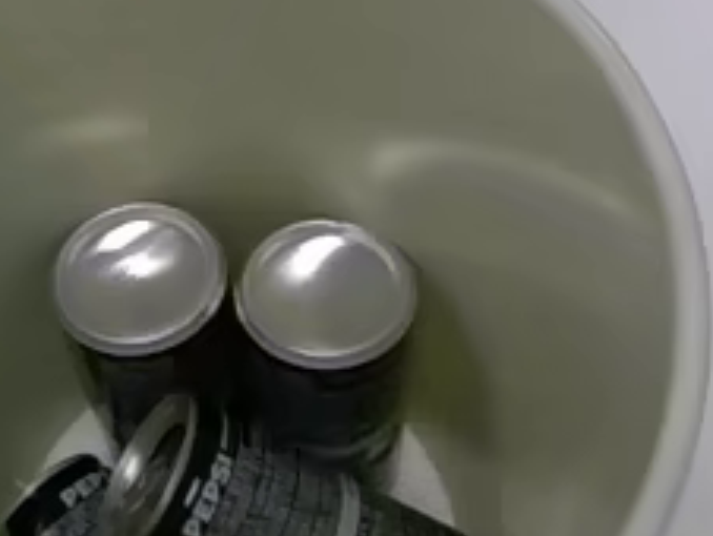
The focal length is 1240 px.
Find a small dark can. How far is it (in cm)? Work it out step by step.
Location: (329, 329)
Edges: (247, 334), (404, 355)
Apparent size = sqrt((404 - 247)**2 + (355 - 334)**2) = 158 px
Actual size ~ 4.1 cm
Distance from the camera = focal length * actual size / apparent size = 1240 * 4.1 / 158 = 32.2 cm
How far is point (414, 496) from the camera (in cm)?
40.1
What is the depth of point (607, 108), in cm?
24.8
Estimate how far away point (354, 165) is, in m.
0.339
